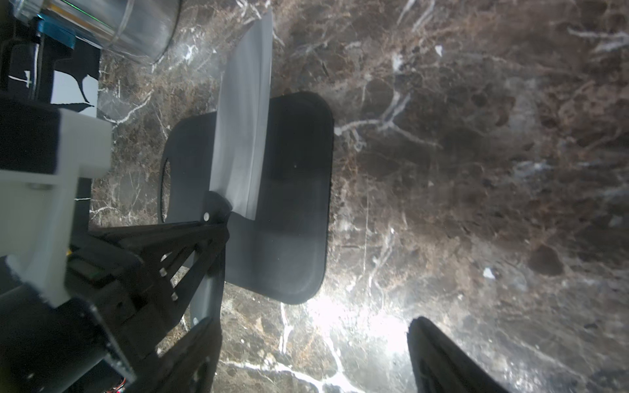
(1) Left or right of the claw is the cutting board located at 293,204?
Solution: Confirmed: left.
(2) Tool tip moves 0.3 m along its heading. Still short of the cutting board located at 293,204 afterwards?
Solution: no
